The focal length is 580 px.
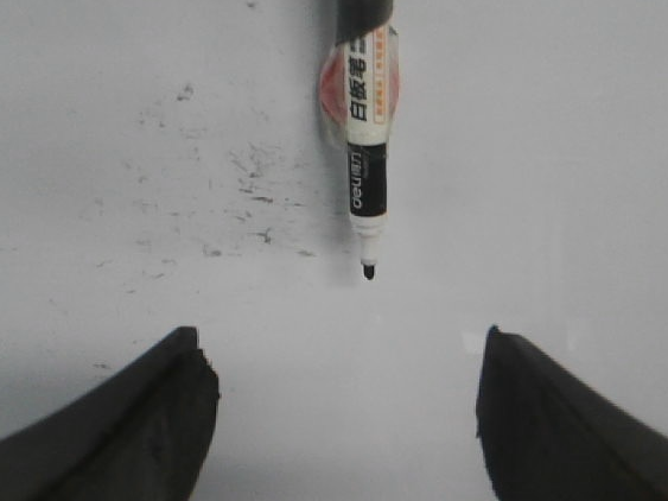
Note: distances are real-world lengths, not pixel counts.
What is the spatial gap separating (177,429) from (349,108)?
13.5 cm

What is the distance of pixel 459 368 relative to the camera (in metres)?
0.28

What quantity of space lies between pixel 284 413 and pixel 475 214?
13.7 cm

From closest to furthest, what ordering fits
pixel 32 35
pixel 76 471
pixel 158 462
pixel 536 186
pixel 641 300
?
pixel 76 471, pixel 158 462, pixel 32 35, pixel 536 186, pixel 641 300

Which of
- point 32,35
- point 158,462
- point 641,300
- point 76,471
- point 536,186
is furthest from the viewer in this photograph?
point 641,300

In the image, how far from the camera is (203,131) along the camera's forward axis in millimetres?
228

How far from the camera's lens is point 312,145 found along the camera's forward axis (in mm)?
233

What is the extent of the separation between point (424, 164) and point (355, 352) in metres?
0.10

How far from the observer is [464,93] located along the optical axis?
0.23 meters

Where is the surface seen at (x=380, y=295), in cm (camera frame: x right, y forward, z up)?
(2.1, 26.5, -2.0)

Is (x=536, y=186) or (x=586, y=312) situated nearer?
(x=536, y=186)

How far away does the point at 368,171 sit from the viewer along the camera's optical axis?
0.692 feet

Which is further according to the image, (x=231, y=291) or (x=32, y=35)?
(x=231, y=291)

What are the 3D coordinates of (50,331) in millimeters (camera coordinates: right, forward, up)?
(-127, 268, -36)

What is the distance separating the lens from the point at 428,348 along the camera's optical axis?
0.28 meters

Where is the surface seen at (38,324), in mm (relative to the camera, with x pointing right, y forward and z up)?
(-131, 267, -33)

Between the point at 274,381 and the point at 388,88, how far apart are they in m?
0.15

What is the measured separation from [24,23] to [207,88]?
0.214 feet

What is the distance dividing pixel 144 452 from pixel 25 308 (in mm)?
205

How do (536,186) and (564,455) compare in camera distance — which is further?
(536,186)

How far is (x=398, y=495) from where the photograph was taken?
1.058 feet

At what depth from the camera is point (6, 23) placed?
0.21 m

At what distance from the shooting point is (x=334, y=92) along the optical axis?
8.26 inches
